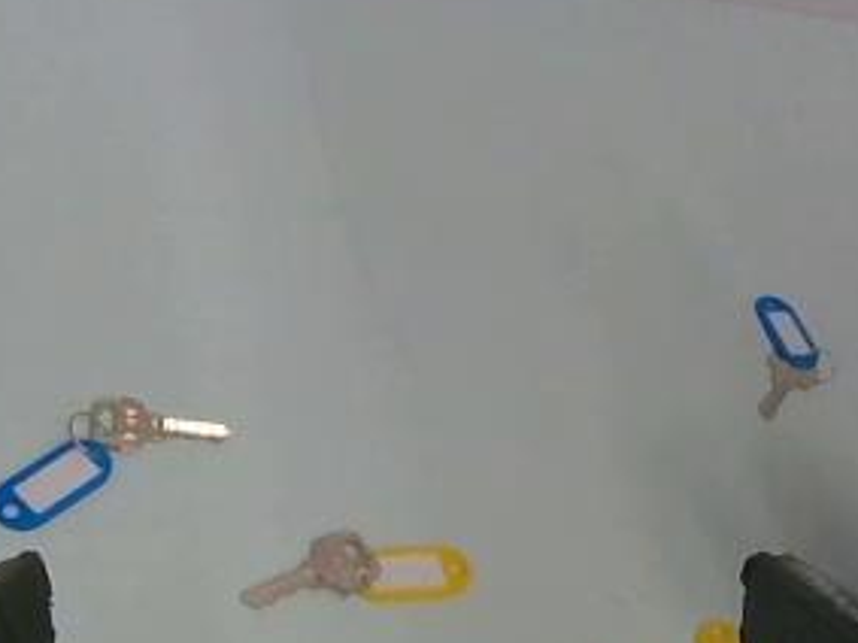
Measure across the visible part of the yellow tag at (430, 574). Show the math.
Physical size: about 3.6 cm
Edge pixels: (380, 574), (471, 574)
Size in the image = 471 - 380 = 91 px
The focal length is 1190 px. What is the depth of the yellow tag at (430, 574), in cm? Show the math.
Depth = focal length * physical size / size in the image = 1190 * 3.6 / 91 = 47.1 cm
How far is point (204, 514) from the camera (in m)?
0.445
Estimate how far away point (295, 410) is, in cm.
48.5
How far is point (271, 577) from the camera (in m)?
0.437
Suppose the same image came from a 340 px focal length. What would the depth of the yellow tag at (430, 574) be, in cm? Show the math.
Depth = focal length * physical size / size in the image = 340 * 3.6 / 91 = 13.5 cm
